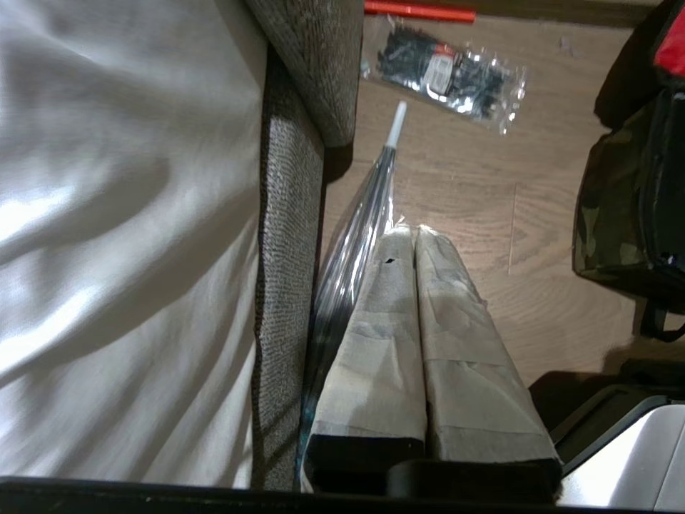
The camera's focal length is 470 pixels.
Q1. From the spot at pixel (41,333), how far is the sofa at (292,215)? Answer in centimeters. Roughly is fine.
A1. 27 centimeters

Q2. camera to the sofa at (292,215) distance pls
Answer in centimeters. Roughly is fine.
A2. 39 centimeters

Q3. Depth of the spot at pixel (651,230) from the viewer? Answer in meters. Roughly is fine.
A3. 0.47 meters

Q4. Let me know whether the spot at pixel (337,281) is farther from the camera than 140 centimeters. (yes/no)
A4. No

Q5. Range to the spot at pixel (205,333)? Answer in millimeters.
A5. 230 millimeters

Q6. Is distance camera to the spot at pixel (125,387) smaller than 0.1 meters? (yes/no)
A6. No

